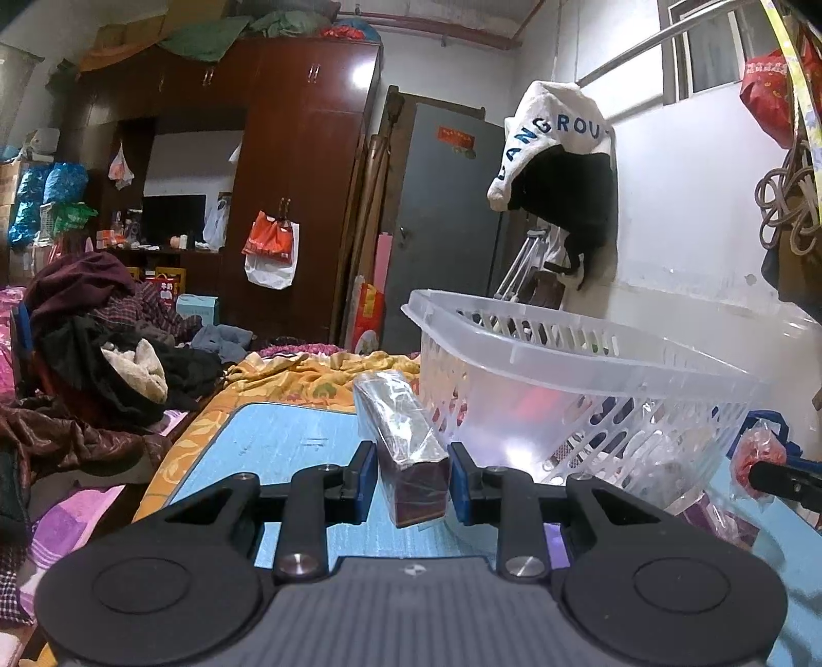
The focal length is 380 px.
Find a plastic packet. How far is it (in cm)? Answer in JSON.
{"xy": [415, 466], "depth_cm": 13.1}
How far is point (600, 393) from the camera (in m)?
0.150
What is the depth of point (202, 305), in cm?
214.5
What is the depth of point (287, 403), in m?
0.941
